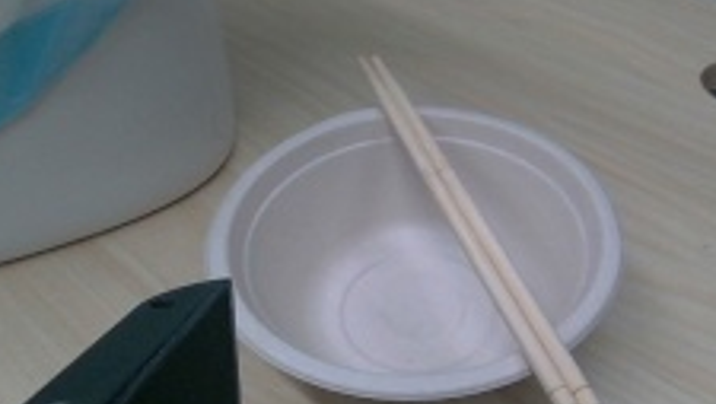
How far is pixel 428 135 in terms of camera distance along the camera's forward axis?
250 mm

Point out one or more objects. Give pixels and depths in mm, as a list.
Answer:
- white paper bowl (396, 259): 276 mm

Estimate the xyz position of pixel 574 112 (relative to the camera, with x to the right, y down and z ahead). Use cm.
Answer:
(11.0, -4.5, 34.4)

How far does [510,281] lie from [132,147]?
0.162 m

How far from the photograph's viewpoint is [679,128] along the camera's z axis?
13.00 inches

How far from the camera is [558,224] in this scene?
24.2cm

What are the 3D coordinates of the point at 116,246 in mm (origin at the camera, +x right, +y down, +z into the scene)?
(-97, 19, 293)

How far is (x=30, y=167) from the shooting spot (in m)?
0.264

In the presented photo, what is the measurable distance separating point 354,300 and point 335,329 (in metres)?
0.015

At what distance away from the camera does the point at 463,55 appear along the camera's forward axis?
392 millimetres

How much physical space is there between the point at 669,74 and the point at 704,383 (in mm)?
202

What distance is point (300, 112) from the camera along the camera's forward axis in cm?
35.8

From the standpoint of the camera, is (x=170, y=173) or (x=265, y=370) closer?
(x=265, y=370)

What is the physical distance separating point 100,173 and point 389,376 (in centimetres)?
15.5

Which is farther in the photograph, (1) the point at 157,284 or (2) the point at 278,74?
(2) the point at 278,74

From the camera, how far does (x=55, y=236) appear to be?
0.944ft

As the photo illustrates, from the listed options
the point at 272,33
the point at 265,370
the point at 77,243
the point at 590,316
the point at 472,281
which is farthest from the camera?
the point at 272,33

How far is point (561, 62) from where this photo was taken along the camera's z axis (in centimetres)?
38.1
